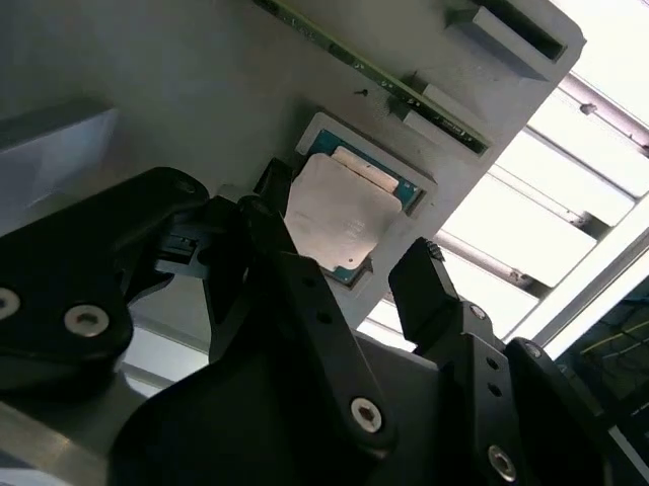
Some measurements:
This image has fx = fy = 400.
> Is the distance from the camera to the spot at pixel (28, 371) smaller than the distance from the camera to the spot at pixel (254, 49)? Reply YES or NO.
YES
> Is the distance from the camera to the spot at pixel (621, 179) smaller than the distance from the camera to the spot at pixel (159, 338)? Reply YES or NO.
YES
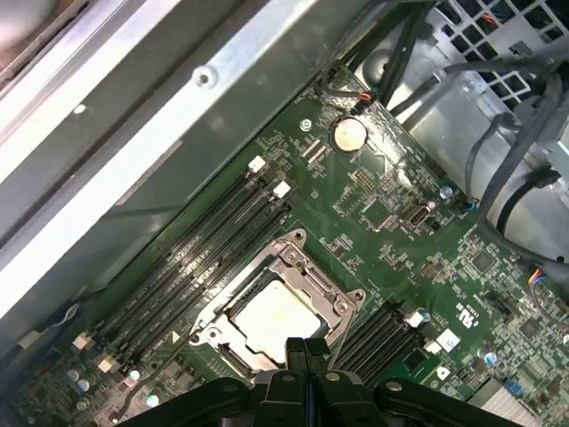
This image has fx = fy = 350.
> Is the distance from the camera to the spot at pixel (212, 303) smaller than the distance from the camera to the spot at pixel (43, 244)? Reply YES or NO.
NO
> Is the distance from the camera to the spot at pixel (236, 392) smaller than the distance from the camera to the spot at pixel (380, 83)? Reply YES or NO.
YES
